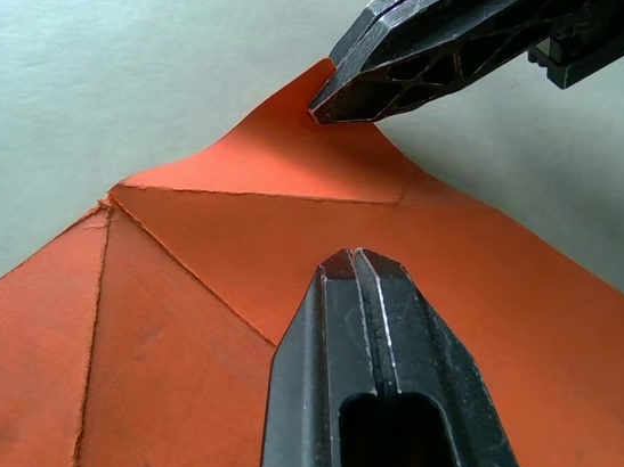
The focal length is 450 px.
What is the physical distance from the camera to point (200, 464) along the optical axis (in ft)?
0.260

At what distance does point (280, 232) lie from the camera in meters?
0.108

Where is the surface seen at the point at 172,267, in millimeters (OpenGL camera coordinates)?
(-30, -7, -97)

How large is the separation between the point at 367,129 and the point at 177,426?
0.321ft

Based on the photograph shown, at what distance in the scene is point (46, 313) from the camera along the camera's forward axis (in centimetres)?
8.5

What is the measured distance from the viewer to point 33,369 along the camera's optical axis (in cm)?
8.0

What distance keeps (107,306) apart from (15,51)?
83mm

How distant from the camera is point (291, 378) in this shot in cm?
6.5

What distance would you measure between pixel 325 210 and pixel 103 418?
66mm

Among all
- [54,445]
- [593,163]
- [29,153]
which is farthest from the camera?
[593,163]

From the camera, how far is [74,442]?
7.6 cm

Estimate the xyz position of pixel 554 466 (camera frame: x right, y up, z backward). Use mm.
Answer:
(52, -50, -94)

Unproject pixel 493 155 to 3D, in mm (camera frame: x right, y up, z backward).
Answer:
(64, 28, -159)

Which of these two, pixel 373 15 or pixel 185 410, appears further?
pixel 373 15

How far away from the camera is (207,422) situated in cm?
8.3

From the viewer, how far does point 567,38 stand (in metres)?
0.119

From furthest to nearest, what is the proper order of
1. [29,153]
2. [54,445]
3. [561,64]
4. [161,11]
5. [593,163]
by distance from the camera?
[593,163] → [161,11] → [561,64] → [29,153] → [54,445]

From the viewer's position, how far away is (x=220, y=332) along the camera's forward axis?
0.303 feet

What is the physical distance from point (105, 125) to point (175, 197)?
3.2 cm

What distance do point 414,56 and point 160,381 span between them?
0.090m

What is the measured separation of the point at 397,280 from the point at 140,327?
0.051 m

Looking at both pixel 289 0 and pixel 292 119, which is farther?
pixel 289 0

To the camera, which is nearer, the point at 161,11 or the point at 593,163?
the point at 161,11
